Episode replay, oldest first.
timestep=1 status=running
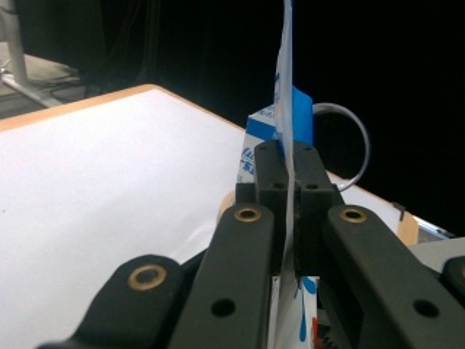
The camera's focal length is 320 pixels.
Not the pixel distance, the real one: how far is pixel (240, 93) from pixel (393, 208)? ~1.043m
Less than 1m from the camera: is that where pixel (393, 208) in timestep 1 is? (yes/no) yes
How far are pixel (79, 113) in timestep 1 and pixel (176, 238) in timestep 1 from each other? ~0.286m
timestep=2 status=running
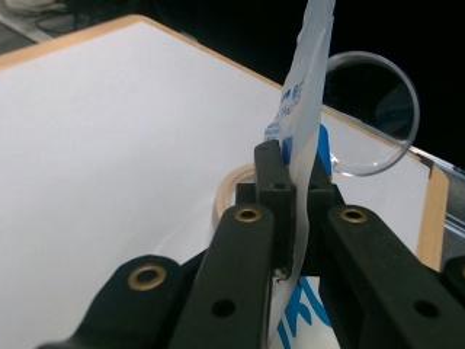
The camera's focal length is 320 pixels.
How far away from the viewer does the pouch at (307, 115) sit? ~0.093m
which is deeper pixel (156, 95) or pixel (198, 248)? pixel (156, 95)
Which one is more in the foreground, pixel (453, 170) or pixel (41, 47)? pixel (41, 47)
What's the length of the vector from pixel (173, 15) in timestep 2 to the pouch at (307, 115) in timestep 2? ~1.500m
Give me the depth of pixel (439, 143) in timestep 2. ~1.147m
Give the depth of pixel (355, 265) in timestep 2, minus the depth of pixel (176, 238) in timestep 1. -0.286m
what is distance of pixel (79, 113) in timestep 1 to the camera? ~0.505m
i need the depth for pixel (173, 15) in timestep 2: ~1.400m
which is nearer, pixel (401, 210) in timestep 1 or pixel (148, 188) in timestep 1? pixel (148, 188) in timestep 1
